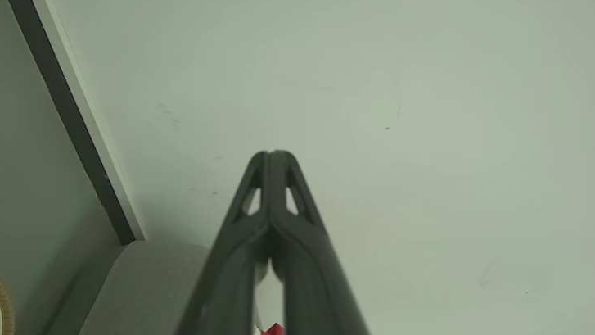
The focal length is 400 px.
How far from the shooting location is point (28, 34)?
577 millimetres

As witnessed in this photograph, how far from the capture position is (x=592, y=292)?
32.90 inches

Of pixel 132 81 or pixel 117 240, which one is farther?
pixel 117 240

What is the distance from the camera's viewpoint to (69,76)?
61.4 cm

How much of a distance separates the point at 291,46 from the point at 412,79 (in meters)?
0.189

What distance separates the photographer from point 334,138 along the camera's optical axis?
0.680 metres

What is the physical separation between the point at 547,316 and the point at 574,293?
0.081 m

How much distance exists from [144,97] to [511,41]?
0.561 m

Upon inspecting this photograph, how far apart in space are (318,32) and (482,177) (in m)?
0.363

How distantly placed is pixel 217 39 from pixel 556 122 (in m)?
0.533

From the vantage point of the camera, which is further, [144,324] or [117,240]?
[117,240]

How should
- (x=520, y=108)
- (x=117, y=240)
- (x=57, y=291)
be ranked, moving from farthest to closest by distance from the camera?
(x=117, y=240), (x=57, y=291), (x=520, y=108)

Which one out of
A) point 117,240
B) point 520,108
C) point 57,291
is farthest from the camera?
point 117,240

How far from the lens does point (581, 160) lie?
65.7 centimetres

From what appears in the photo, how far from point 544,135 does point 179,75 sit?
0.582m

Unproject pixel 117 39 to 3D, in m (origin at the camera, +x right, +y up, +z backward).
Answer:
(-0.277, 0.198, -0.580)

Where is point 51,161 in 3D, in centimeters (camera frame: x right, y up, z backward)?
(-43.0, 0.9, -65.5)

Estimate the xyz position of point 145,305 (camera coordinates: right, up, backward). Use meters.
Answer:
(-0.255, -0.234, -0.653)

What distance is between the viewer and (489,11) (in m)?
0.533

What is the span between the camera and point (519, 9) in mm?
525

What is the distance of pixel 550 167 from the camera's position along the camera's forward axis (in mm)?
665

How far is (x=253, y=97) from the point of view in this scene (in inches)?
25.63

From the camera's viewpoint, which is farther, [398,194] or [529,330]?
[529,330]
